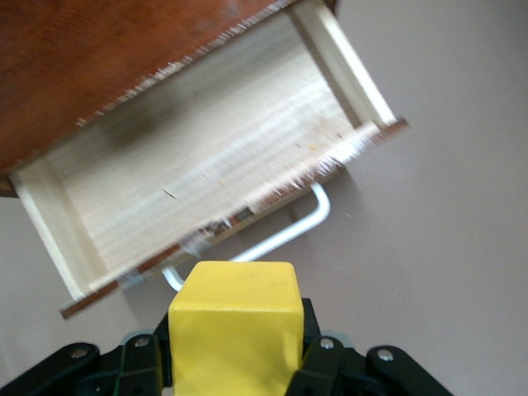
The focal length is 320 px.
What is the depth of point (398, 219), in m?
0.425
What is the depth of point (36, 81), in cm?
25.4
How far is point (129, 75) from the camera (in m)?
0.245
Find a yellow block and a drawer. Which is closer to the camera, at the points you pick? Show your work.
Yellow block: at (237, 313), depth ≈ 11.2 cm
Drawer: at (193, 158), depth ≈ 32.7 cm
Compare the depths: 11.2 < 32.7
Answer: yellow block
